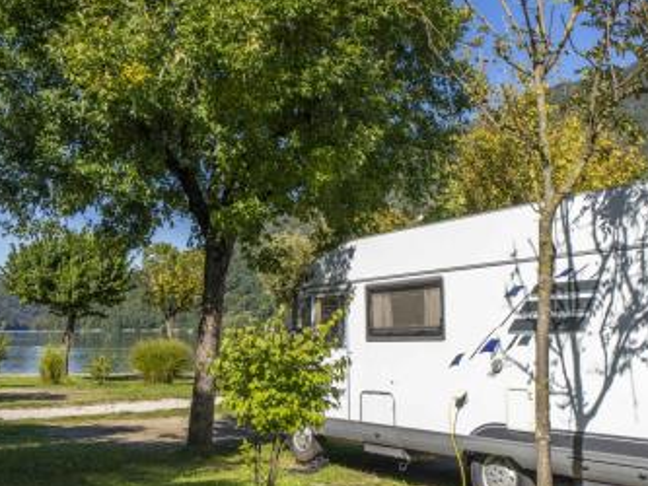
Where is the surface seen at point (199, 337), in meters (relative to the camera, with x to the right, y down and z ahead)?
(-2.08, 1.58, 12.40)

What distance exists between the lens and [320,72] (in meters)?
10.1

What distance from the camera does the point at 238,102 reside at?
9.79 meters

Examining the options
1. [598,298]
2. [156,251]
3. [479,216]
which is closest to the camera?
[598,298]

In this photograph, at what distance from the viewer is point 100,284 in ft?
101

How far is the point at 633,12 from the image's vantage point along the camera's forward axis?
5.65 m

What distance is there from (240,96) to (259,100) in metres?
0.29

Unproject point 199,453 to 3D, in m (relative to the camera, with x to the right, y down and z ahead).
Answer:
(-1.99, 3.37, 11.83)

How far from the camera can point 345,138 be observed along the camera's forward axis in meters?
10.8

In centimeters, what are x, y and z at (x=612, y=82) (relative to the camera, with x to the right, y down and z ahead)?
(224, -125, 571)

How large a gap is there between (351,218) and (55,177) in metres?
4.92

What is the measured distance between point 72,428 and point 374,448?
8.82 meters

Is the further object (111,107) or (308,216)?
(308,216)

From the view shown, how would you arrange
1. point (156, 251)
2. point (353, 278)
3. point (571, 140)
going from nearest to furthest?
1. point (353, 278)
2. point (156, 251)
3. point (571, 140)

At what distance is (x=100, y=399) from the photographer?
22680mm

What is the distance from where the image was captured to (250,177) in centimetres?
1060

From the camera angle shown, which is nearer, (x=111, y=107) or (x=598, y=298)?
(x=598, y=298)

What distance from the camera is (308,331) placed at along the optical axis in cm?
738

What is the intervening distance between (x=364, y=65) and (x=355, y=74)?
19 cm

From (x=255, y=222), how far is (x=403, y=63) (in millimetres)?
4079

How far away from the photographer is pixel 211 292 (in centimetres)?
1234

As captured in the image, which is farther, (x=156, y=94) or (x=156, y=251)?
(x=156, y=251)

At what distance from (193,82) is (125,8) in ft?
5.33
